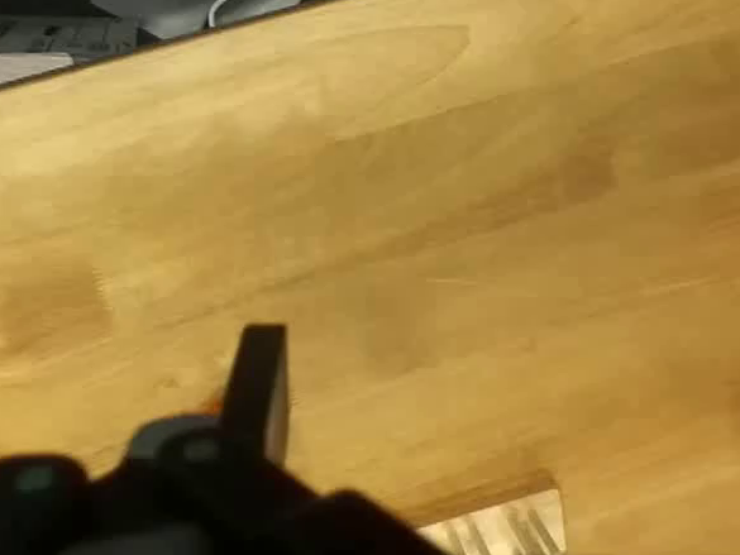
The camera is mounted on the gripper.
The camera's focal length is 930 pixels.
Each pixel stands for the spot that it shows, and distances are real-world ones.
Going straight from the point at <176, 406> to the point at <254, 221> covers 0.120 meters.
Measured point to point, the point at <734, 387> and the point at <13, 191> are 0.464 meters apart.
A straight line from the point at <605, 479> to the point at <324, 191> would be 0.285 meters long.
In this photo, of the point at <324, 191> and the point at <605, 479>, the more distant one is the point at <605, 479>.
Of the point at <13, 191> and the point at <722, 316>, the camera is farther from the point at <722, 316>.
